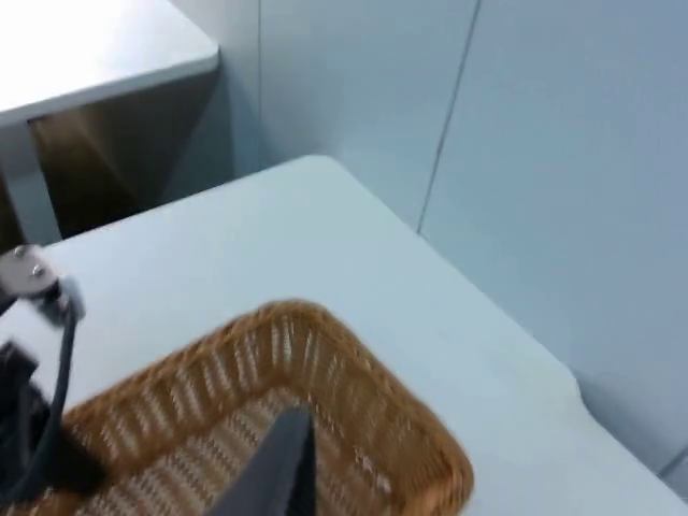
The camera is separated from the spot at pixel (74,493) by 42.7 cm.
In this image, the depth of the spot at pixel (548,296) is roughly 73.7 cm.
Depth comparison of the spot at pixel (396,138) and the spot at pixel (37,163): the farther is the spot at pixel (37,163).
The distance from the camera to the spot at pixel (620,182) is 60.6 cm.
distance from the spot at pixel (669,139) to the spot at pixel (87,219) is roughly 143.3 cm
